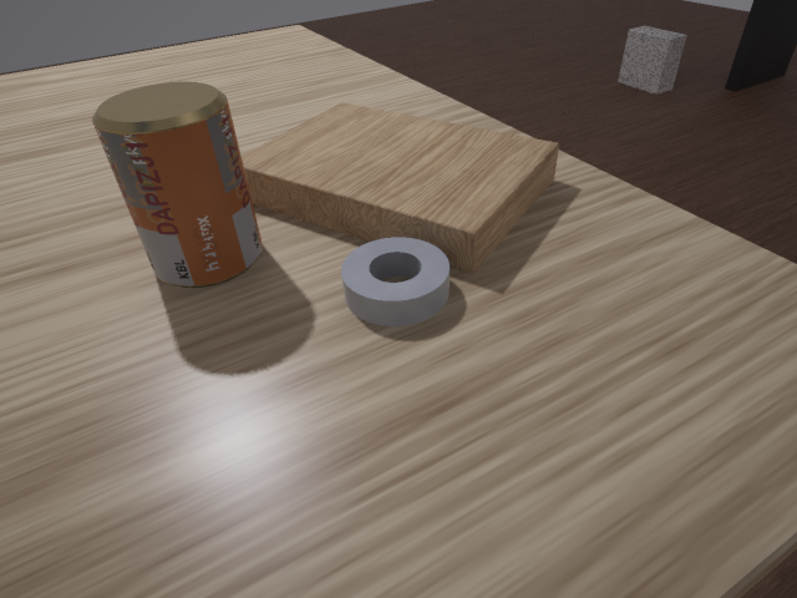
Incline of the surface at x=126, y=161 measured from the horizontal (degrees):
90°
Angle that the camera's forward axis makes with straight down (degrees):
51°
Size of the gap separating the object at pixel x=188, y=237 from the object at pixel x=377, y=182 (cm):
3.4cm
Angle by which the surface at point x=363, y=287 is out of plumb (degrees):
89°
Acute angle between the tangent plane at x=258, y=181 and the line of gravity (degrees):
0°
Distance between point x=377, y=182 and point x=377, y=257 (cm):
7.5cm
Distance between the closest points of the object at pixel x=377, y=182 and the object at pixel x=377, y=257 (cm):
0.5cm
